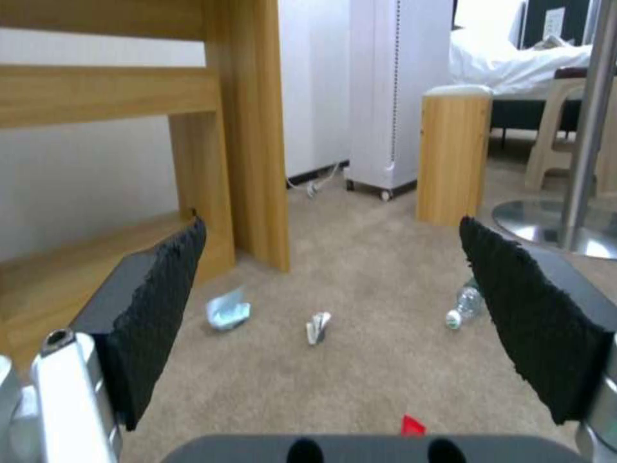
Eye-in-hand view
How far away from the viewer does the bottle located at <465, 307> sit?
78.4 cm
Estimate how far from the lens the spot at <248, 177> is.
103.9 cm
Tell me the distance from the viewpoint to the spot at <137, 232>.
107.8 cm
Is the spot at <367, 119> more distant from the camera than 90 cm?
yes
